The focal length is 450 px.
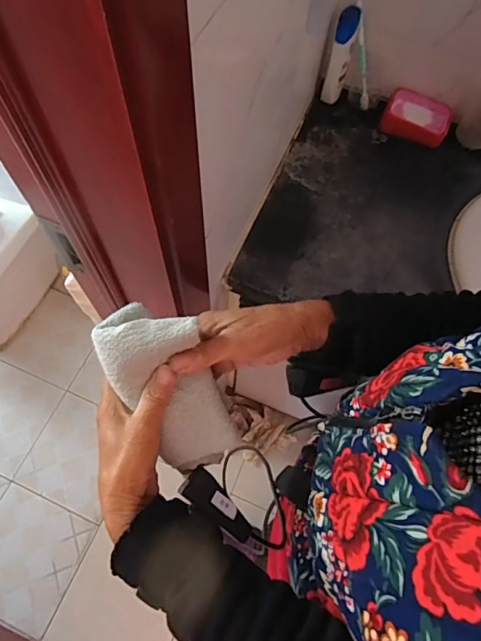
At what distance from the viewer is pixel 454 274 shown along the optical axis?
2.498 feet

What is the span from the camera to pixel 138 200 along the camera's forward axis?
0.373m

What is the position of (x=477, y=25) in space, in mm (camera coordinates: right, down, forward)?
(411, -512, 777)

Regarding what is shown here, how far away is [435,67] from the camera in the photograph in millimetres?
847

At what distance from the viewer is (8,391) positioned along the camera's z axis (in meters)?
1.423

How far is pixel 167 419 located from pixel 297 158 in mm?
631

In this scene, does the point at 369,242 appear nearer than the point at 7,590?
Yes

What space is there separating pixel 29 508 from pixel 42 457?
14.2 centimetres

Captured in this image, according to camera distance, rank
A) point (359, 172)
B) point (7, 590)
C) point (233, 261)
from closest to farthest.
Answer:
1. point (233, 261)
2. point (359, 172)
3. point (7, 590)

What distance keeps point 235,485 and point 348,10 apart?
3.941 feet

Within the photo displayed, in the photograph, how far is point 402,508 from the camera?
9.53 inches

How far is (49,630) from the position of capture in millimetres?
1151

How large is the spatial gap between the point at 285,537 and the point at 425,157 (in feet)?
2.462

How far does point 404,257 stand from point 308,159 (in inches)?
10.36

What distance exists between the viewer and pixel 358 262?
749 mm

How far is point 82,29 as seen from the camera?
0.239 m

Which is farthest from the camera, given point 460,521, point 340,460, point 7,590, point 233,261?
point 7,590

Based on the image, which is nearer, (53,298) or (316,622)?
(316,622)

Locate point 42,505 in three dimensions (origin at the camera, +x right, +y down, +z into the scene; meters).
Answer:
(-0.574, 0.535, 1.292)

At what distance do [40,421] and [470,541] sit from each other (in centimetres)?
139.2

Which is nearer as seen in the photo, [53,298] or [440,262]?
[440,262]

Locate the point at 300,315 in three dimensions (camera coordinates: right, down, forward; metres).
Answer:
(0.053, -0.004, 0.395)

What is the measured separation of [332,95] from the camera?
2.980ft
